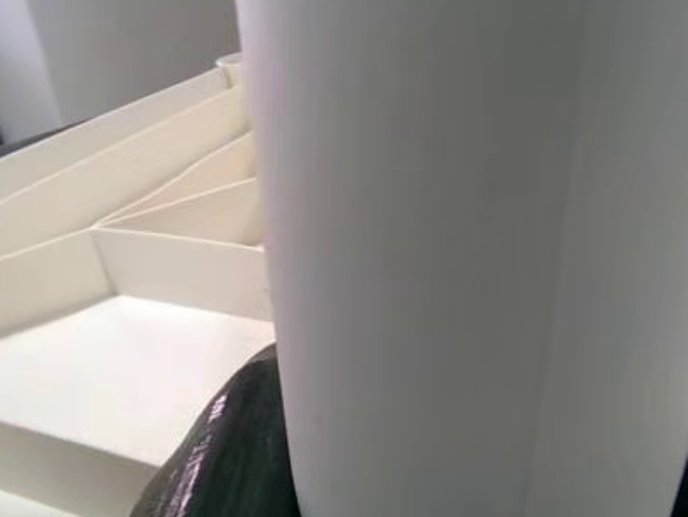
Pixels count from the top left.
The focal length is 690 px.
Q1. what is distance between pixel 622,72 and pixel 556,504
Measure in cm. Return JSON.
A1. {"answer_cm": 3.2}

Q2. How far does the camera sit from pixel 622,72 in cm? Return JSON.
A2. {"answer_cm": 4.3}

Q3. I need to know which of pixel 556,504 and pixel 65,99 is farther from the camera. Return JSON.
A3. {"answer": "pixel 65,99"}

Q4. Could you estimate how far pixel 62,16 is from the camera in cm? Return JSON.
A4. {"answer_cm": 87.9}

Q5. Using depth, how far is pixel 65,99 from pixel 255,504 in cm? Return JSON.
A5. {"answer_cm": 95.7}

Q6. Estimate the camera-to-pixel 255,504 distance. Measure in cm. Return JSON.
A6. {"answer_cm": 5.8}

